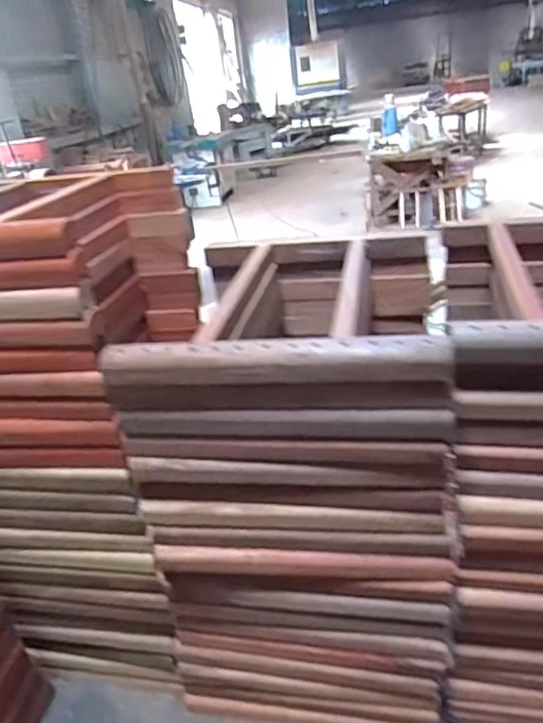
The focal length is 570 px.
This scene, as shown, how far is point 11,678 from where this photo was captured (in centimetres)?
72.7

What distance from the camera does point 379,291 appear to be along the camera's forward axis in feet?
2.749

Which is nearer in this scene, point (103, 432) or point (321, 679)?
point (103, 432)

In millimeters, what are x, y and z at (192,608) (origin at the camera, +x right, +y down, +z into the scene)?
(-97, 305, 709)

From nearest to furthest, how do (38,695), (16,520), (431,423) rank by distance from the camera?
(431,423) < (16,520) < (38,695)

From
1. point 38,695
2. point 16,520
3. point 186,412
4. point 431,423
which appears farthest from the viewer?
point 38,695

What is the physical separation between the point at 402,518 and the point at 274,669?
0.294 metres

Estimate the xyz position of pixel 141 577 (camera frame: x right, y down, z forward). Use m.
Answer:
(-0.159, 0.265, 0.703)

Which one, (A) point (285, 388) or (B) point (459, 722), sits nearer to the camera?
(A) point (285, 388)

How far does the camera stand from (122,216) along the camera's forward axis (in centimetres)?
84.7

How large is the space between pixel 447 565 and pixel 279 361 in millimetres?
293

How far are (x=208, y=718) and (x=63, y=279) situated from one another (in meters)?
0.604

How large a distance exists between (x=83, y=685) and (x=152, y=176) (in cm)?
73.9

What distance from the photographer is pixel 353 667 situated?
27.22 inches

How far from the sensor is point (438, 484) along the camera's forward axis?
21.94 inches

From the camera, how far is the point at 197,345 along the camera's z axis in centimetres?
55.3

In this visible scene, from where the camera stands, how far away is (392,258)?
2.717ft

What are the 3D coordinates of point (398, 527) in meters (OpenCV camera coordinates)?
(0.133, 0.174, 0.600)

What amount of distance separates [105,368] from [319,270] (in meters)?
0.393

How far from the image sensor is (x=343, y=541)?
2.038 ft

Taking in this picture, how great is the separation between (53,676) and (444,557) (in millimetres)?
582

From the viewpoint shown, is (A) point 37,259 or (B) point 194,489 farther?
(B) point 194,489

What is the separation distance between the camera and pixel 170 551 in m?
0.666
